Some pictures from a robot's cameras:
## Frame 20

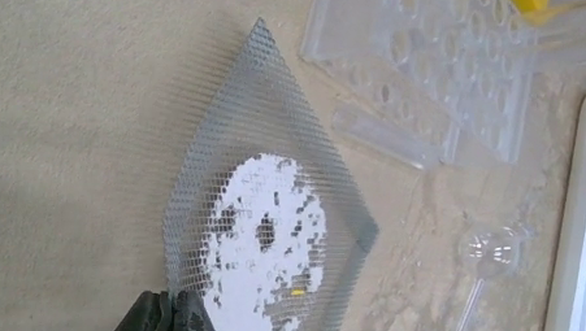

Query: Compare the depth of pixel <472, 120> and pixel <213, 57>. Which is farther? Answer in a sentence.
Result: Pixel <472, 120> is farther.
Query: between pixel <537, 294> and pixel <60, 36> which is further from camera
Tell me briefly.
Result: Probably pixel <537, 294>.
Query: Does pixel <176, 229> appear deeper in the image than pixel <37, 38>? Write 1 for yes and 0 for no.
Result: 1
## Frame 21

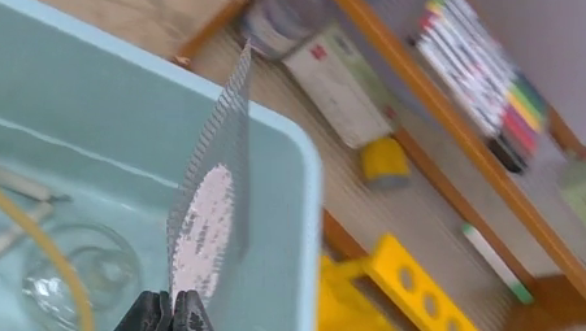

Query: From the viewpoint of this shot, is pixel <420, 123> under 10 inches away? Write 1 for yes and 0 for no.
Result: 0
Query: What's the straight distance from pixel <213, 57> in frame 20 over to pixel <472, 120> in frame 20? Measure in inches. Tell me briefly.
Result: Straight line: 7.8 inches.
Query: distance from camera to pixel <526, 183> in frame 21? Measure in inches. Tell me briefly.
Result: Somewhere near 19.6 inches.
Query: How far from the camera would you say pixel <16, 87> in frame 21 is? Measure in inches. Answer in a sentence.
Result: It's roughly 11.9 inches from the lens.
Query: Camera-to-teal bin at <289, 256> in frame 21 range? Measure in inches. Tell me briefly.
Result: Estimated at 12.8 inches.
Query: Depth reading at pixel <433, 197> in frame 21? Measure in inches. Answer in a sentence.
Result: The camera is 26.3 inches from pixel <433, 197> in frame 21.
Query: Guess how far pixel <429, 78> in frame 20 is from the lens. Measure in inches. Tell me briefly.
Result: Estimated at 12.0 inches.
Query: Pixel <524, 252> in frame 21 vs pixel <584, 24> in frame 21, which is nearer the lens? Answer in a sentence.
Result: I'd say pixel <584, 24> in frame 21.
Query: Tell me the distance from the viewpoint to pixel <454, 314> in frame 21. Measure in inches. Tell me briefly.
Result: Looks like 18.8 inches.
